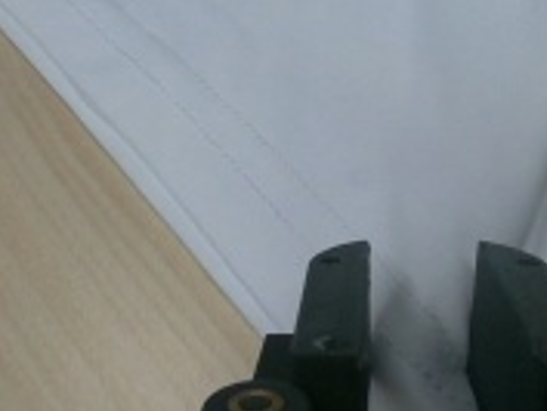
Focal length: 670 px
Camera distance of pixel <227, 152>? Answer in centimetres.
14.5 cm.

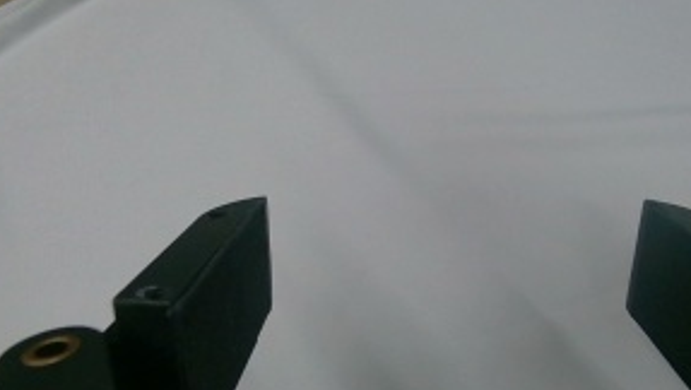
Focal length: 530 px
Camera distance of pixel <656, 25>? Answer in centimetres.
16.0 cm.

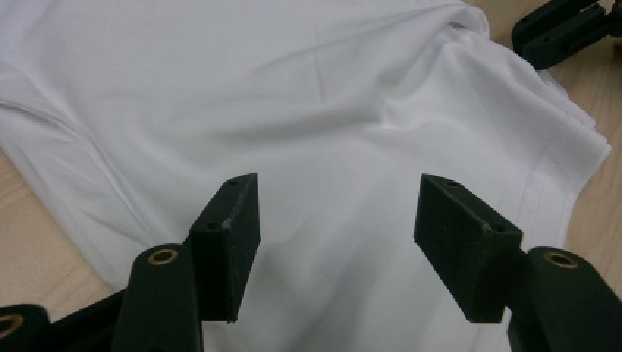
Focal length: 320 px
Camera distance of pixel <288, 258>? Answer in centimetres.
12.7 cm.

